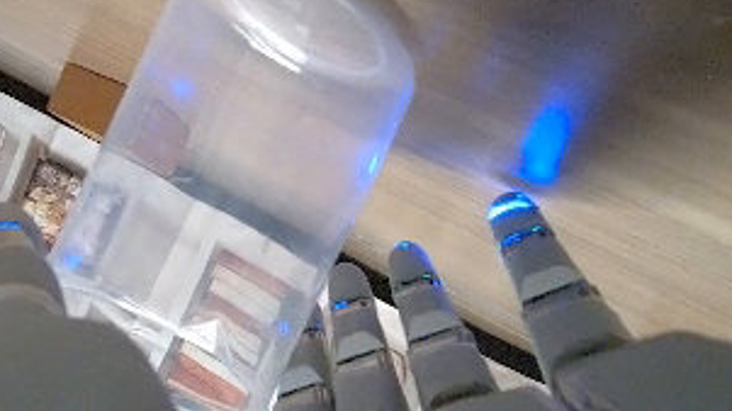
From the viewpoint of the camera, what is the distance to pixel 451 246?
13.52 inches

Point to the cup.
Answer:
(232, 105)

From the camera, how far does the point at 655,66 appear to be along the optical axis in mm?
115

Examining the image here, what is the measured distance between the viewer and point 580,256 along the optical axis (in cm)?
24.1

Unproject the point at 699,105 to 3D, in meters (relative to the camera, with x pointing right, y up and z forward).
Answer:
(0.057, 0.015, 0.121)

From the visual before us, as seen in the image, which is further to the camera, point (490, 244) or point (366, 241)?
point (366, 241)

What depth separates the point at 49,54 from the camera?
0.407 metres

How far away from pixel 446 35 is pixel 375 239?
330mm

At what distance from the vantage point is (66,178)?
0.724m

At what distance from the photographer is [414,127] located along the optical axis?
0.638 feet

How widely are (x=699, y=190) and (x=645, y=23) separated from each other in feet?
0.193

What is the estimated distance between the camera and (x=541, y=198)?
20.2 centimetres

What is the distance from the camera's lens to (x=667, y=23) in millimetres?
104

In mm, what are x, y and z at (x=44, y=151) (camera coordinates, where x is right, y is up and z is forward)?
(-471, 80, 729)

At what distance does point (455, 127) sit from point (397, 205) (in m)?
0.137

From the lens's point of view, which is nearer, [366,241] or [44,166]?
[366,241]

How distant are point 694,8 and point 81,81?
395mm
